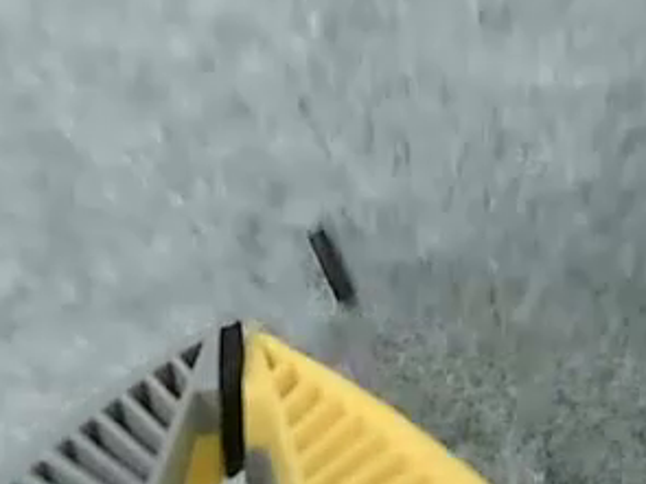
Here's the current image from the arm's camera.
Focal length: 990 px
Compute the depth of the tiny black scrap @ (329,266) in camera coordinates. A rough figure will do. The depth is 16 centimetres.
Depth to the surface at (563,167), please. A rough figure will do. The surface at (563,167) sits about 16 centimetres away.
What depth would a depth sensor at the camera report for the surface at (22,344)? A rough figure will do. About 16 centimetres.
Please tell me the depth of the surface at (506,257) as seen from the camera. A rough figure will do. Estimated at 16 centimetres.
Quick one: depth of the surface at (631,463)? A rough figure will do. 16 centimetres from the camera.
At what distance from the camera does the surface at (515,395) appear? A rough figure will do. Roughly 16 centimetres.
Would you say the surface at (620,355) sits under 10 centimetres away from the camera? no
